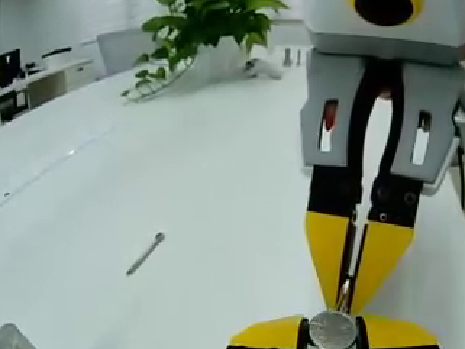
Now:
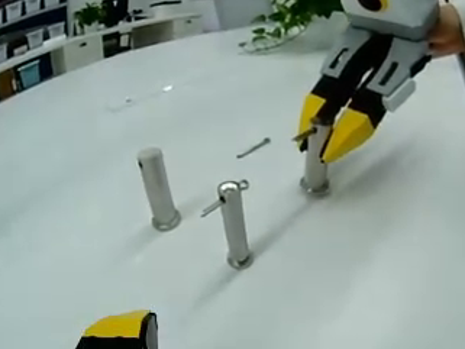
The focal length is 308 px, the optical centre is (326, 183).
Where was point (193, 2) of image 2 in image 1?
[83, 47]
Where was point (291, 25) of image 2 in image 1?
[177, 60]
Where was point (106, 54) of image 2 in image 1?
[3, 118]
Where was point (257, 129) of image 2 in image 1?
[150, 218]
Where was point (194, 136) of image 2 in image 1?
[77, 243]
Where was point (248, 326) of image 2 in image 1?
out of view
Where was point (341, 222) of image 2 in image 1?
out of view
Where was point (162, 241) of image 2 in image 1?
out of view
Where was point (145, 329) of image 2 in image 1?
on the gripper
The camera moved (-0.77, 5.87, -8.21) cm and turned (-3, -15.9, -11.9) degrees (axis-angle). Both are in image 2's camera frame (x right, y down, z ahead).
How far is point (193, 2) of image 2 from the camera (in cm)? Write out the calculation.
Match in image 1: (83, 47)
Lens distortion: too large to triangulate
Depth by eye ≈ 330.4 cm
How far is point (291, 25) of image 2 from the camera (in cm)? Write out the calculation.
Match in image 1: (177, 60)
Lens distortion: too large to triangulate
Depth by eye ≈ 80.6 cm
